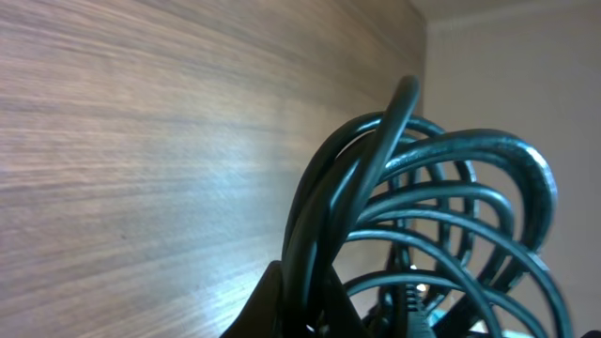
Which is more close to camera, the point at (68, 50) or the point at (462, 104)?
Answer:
point at (68, 50)
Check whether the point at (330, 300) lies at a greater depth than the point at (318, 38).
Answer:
no
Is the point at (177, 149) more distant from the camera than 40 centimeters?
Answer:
no
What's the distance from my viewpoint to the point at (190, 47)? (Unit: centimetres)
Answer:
30.1
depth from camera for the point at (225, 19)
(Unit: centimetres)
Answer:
33.0
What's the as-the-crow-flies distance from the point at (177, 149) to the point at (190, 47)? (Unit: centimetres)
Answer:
10.2
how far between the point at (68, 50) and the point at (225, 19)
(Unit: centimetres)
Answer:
15.8
